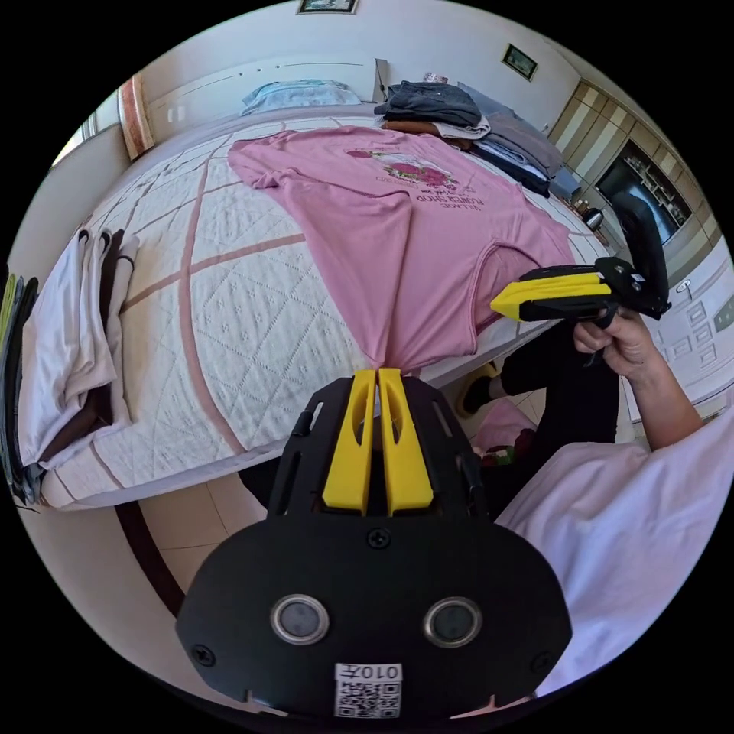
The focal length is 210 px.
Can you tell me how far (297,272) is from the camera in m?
0.178

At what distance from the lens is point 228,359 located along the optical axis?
0.154 meters

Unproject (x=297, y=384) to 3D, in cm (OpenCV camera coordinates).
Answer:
(-6.2, 0.9, 17.7)

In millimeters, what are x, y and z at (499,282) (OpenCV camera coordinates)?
(166, -117, 230)

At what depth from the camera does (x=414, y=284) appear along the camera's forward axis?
197mm

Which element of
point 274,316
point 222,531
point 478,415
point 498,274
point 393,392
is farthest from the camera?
point 478,415

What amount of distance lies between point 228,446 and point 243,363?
0.087m

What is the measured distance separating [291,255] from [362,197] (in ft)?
0.415

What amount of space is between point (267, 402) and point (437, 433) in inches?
5.79

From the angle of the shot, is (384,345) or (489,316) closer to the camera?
(384,345)

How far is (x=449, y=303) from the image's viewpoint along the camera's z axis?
0.664 feet

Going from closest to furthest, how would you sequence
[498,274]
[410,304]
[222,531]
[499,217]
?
[410,304] → [498,274] → [499,217] → [222,531]

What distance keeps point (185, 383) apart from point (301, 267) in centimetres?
14.8

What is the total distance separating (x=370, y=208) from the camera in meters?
0.214

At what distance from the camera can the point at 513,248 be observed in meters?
0.246

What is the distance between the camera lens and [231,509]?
22.15 inches

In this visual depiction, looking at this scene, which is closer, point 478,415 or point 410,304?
point 410,304

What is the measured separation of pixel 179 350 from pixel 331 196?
0.763ft

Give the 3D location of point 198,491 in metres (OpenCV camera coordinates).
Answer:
(-0.618, 0.421, 0.550)

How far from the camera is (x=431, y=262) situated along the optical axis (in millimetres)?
206

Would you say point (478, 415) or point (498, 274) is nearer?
point (498, 274)

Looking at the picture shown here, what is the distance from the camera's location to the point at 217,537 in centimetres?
51.8

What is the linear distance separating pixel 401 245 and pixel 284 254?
12.1 cm
